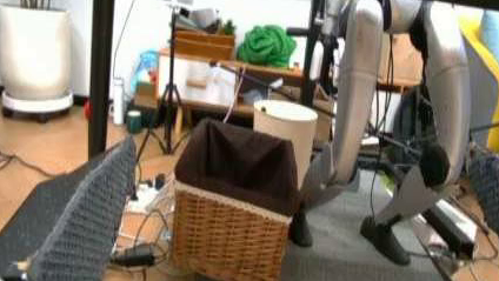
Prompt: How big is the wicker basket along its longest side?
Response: 28.6 cm.

